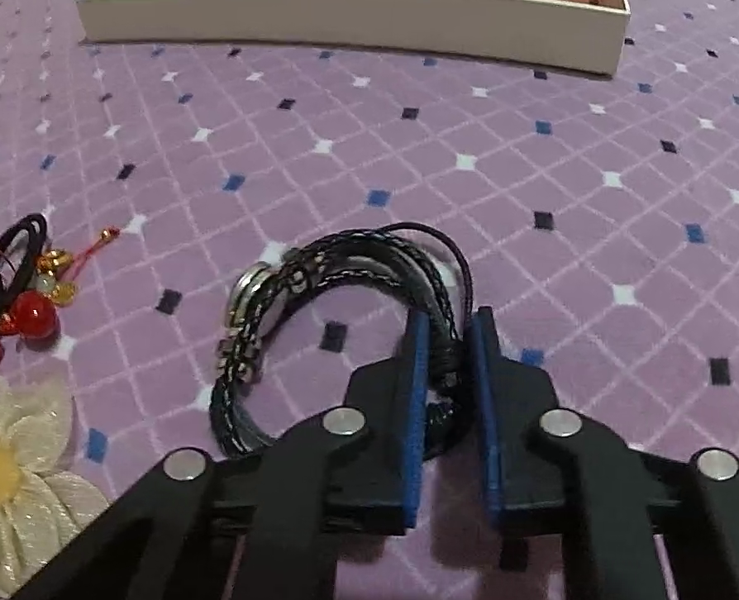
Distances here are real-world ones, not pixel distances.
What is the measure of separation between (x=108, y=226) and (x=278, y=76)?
10.7 cm

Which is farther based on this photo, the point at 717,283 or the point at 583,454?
the point at 717,283

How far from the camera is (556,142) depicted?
0.580ft

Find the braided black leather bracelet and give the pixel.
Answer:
[353,269]

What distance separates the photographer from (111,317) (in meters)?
0.146

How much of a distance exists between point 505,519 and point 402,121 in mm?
160

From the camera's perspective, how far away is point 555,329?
0.430ft

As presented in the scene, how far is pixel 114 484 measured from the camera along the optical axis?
116mm

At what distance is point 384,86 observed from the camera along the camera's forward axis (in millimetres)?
206

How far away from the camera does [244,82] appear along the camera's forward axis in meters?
0.218

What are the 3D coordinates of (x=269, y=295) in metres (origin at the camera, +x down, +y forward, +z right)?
(-0.001, 0.129, -0.026)

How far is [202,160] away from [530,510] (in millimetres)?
168

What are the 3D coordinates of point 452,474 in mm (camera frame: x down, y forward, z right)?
(41, 112, 18)

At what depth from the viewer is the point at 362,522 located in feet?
0.231

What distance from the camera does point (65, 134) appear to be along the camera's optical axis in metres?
0.209

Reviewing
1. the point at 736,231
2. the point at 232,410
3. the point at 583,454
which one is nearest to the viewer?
the point at 583,454

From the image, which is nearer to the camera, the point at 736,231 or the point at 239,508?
the point at 239,508

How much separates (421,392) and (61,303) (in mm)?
125
